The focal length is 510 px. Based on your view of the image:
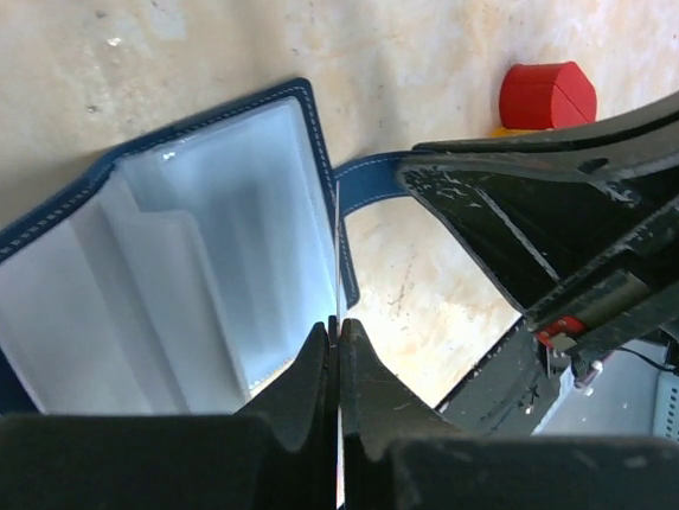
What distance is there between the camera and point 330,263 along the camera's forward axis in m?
0.22

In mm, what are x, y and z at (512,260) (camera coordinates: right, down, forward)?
(70, 2, 206)

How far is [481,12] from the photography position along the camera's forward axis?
26.7cm

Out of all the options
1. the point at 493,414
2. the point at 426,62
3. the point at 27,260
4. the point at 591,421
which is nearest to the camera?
the point at 27,260

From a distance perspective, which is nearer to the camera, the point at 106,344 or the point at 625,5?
the point at 106,344

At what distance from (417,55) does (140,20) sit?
0.432 feet

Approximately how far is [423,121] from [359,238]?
0.07m

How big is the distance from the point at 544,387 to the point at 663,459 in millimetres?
424

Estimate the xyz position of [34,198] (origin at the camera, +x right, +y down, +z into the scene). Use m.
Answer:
(-0.085, -0.016, 0.143)

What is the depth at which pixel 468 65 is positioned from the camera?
26.9 centimetres

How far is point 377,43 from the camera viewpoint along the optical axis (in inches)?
8.69

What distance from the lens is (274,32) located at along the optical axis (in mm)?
185

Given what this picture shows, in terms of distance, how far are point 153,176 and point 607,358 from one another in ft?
1.70

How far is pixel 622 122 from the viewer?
17.7 centimetres

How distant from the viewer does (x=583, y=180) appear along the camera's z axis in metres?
0.17

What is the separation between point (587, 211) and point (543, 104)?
0.410ft

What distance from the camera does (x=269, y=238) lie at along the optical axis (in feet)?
0.63

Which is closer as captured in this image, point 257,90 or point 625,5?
point 257,90

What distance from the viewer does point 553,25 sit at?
0.32 meters

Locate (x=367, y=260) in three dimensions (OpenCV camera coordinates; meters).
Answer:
(0.014, 0.003, 0.247)

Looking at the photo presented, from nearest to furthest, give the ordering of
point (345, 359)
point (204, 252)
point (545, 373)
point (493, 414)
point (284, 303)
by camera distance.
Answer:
1. point (345, 359)
2. point (204, 252)
3. point (284, 303)
4. point (493, 414)
5. point (545, 373)

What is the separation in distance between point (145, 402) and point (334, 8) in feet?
0.53
